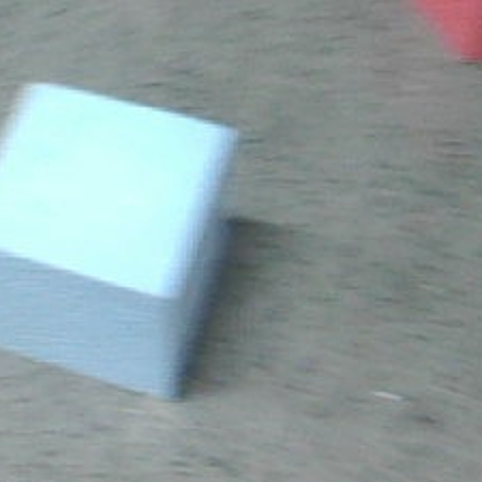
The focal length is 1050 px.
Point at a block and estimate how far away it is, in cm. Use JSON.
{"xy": [93, 226], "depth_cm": 27.8}
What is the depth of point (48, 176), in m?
0.287
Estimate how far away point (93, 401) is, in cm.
31.6
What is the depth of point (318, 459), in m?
0.306
